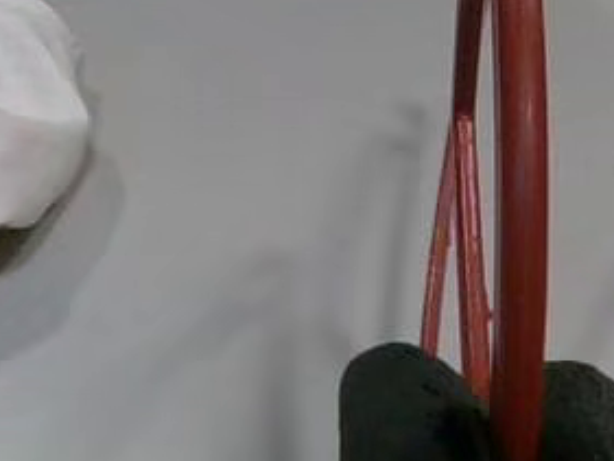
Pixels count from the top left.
* **pixel 529,162 distance to camera:** 6.5 cm
* **foreground pick, pixel 171,178 vs pixel 110,311:** pixel 110,311
* **d(pixel 529,162, pixel 171,178):** 25.9 cm
* **pixel 182,46 behind pixel 431,400 (depth):** 32.8 cm
* **pixel 228,400 distance from viewpoint:** 23.0 cm
